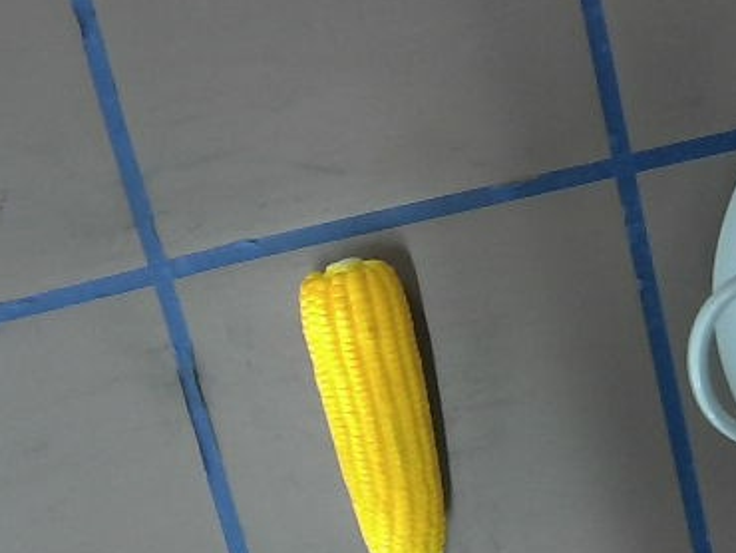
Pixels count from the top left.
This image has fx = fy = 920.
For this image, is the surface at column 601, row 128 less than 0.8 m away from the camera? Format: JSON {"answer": true}
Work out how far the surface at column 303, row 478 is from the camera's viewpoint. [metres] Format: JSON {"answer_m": 0.490}
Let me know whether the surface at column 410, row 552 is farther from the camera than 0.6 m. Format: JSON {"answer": false}
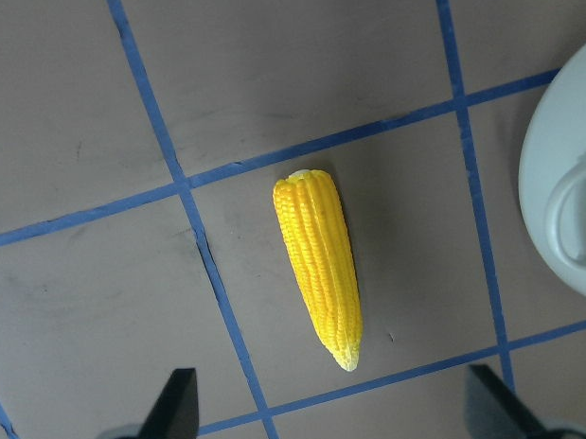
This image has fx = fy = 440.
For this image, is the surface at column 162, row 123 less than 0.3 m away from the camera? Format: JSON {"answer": false}
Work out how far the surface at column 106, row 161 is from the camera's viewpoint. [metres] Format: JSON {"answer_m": 0.360}
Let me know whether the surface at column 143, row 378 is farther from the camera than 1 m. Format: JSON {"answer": false}
